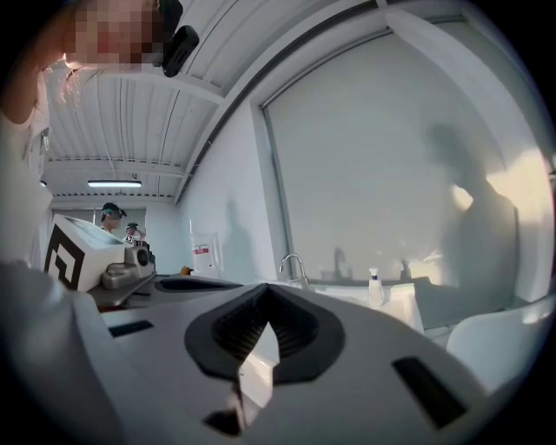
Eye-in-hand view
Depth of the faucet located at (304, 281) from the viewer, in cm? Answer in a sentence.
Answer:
In camera coordinates, the faucet located at (304, 281) has a depth of 62.4 centimetres.
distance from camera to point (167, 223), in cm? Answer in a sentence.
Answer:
Along the camera's viewing axis, point (167, 223) is 337.6 centimetres out.
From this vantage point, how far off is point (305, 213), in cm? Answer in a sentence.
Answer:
From where the picture was taken, point (305, 213) is about 89.6 centimetres away.
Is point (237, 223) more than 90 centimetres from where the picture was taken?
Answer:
Yes
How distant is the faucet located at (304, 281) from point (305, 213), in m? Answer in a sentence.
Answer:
The straight-line distance between point (305, 213) and the faucet located at (304, 281) is 0.457 metres.
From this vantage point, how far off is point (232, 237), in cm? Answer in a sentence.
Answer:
In camera coordinates, point (232, 237) has a depth of 127.6 centimetres.
